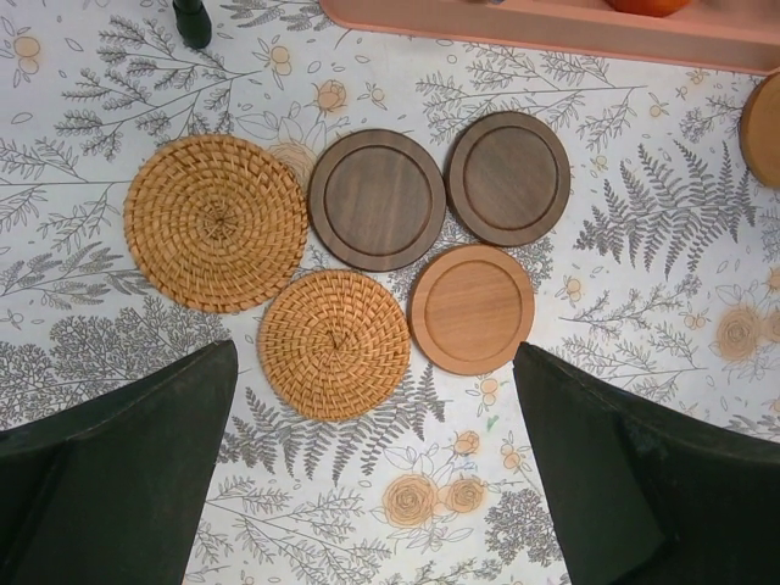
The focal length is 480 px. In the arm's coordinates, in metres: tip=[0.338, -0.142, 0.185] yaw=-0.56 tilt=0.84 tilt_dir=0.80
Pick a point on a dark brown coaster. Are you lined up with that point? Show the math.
Dark brown coaster: at (378, 200)
Going straight down, the gripper lands at: (322, 309)
Error right in the picture ≈ 0.036 m
Error up in the picture ≈ 0.069 m
Picture right, in the arm's axes = (cos(yaw), sin(yaw)) = (cos(-0.56), sin(-0.56)) = (0.847, -0.531)
Picture up, in the arm's axes = (-sin(yaw), cos(yaw)) = (0.531, 0.847)
Move = error right * picture right + error up * picture up = 0.036 * (0.847, -0.531) + 0.069 * (0.531, 0.847) = (0.067, 0.039) m
New position = tip + move = (0.338, -0.142) + (0.067, 0.039) = (0.405, -0.103) m
Distance to move = sqrt(0.067^2 + 0.039^2) = 0.078 m
Lined up (within 0.02 m)? 0.078 >= 0.02, so no
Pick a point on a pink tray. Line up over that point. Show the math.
Pink tray: at (733, 35)
Going straight down, the gripper lands at: (322, 309)
Error right in the picture ≈ 0.261 m
Error up in the picture ≈ 0.177 m
Picture right, in the arm's axes = (cos(yaw), sin(yaw)) = (cos(-0.56), sin(-0.56)) = (0.847, -0.531)
Picture up, in the arm's axes = (-sin(yaw), cos(yaw)) = (0.531, 0.847)
Move = error right * picture right + error up * picture up = 0.261 * (0.847, -0.531) + 0.177 * (0.531, 0.847) = (0.315, 0.011) m
New position = tip + move = (0.338, -0.142) + (0.315, 0.011) = (0.653, -0.131) m
Distance to move = sqrt(0.315^2 + 0.011^2) = 0.315 m
Lined up already (within 0.02 m)? 0.315 >= 0.02, so no
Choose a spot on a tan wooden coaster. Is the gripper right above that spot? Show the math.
Tan wooden coaster: at (472, 297)
Going straight down, the gripper lands at: (322, 309)
Error right in the picture ≈ 0.100 m
Error up in the picture ≈ 0.006 m
Picture right, in the arm's axes = (cos(yaw), sin(yaw)) = (cos(-0.56), sin(-0.56)) = (0.847, -0.531)
Picture up, in the arm's axes = (-sin(yaw), cos(yaw)) = (0.531, 0.847)
Move = error right * picture right + error up * picture up = 0.100 * (0.847, -0.531) + 0.006 * (0.531, 0.847) = (0.088, -0.048) m
New position = tip + move = (0.338, -0.142) + (0.088, -0.048) = (0.426, -0.190) m
Distance to move = sqrt(0.088^2 + (-0.048)^2) = 0.100 m
Lined up (within 0.02 m)? 0.100 >= 0.02, so no
